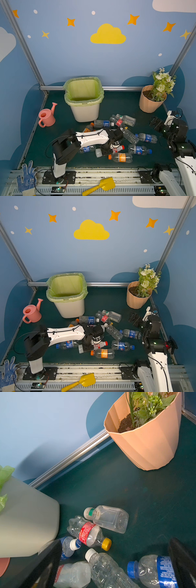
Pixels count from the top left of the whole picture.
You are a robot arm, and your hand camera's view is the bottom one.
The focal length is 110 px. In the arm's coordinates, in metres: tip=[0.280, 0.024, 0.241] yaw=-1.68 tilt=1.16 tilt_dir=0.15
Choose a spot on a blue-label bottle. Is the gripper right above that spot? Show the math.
Blue-label bottle: pixel (154, 571)
Going straight down, the gripper lands at: (156, 556)
Gap right in the picture ~ -0.006 m
Gap up in the picture ~ -0.022 m
Picture right, in the arm's axes = (cos(yaw), sin(yaw)) = (cos(-1.68), sin(-1.68)) = (-0.109, -0.994)
Picture up, in the arm's axes = (-sin(yaw), cos(yaw)) = (0.994, -0.109)
Move = gap right * picture right + gap up * picture up = -0.006 * (-0.109, -0.994) + (-0.022) * (0.994, -0.109) = (-0.021, 0.008) m
New position = tip + move = (0.280, 0.024) + (-0.021, 0.008) = (0.259, 0.032) m
Distance to move = sqrt((-0.021)**2 + 0.008**2) = 0.022 m
Lined up (within 0.02 m)? 0.022 >= 0.02, so no
